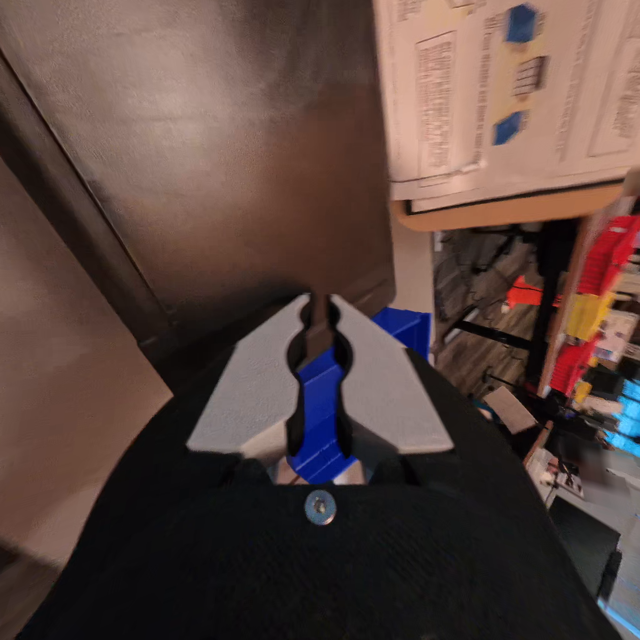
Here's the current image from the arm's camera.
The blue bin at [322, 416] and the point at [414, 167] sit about 44.3 cm from each other.
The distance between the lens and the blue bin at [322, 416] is 53.4 cm.
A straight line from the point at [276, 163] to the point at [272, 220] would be 2.4 cm long.
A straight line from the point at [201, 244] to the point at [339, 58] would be 10.8 cm long.
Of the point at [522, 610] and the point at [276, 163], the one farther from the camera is the point at [276, 163].
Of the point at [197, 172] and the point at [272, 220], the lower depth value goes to the point at [197, 172].
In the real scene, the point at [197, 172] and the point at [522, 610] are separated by 14.2 cm, point to point.
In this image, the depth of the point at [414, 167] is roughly 30.6 cm.
